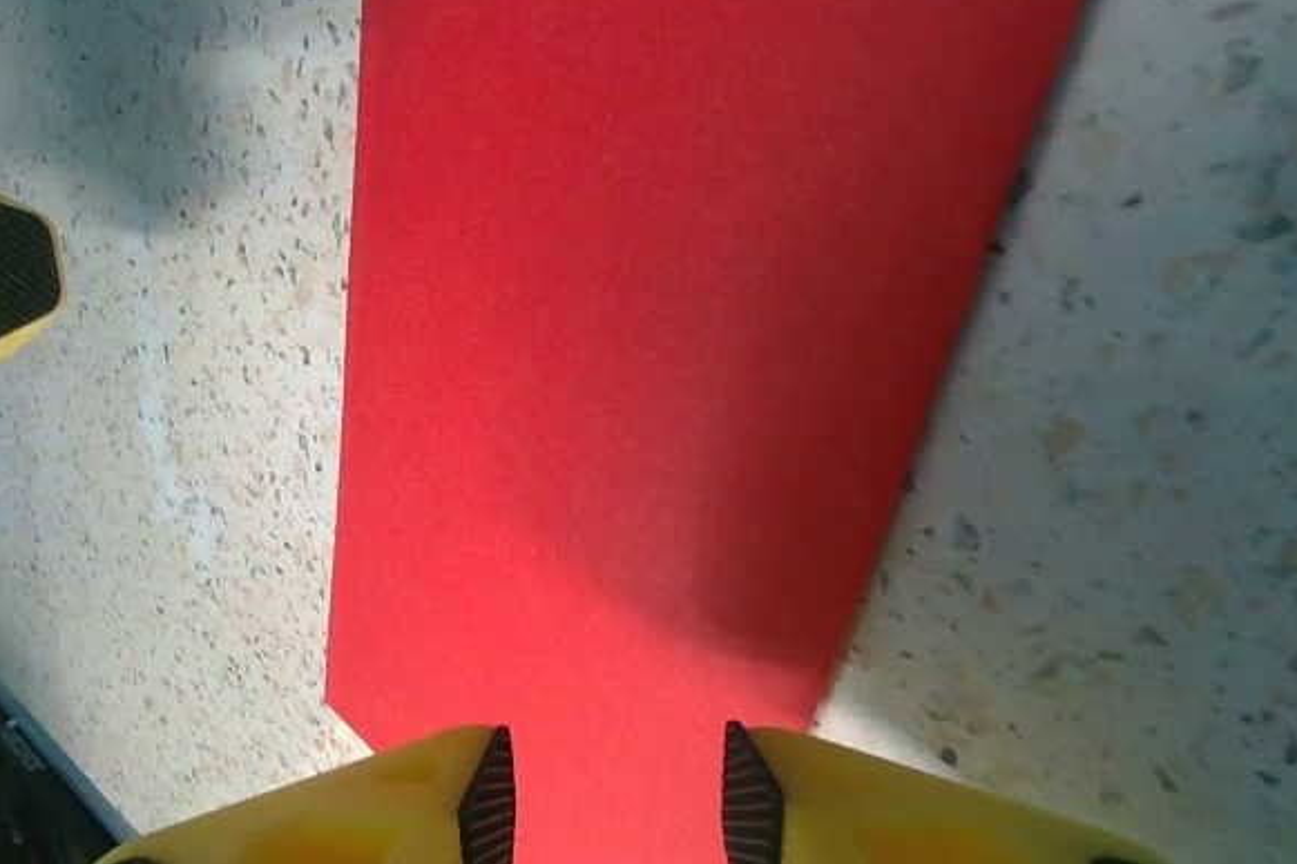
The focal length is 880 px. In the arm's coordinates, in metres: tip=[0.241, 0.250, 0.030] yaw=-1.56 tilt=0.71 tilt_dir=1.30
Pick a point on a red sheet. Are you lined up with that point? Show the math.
Red sheet: at (688, 150)
Where the gripper would land if lowered vertically: (737, 678)
Gap right in the picture: about -0.007 m
Gap up in the picture: about 0.063 m
Picture right, in the arm's axes = (cos(yaw), sin(yaw)) = (cos(-1.56), sin(-1.56)) = (0.011, -1.000)
Picture up, in the arm's axes = (-sin(yaw), cos(yaw)) = (1.000, 0.011)
Move = gap right * picture right + gap up * picture up = -0.007 * (0.011, -1.000) + 0.063 * (1.000, 0.011) = (0.063, 0.008) m
Target = tip + move = (0.241, 0.250) + (0.063, 0.008) = (0.304, 0.258) m
Length of the move = sqrt(0.063^2 + 0.008^2) = 0.064 m
Lined up (within 0.02 m)? 0.064 >= 0.02, so no
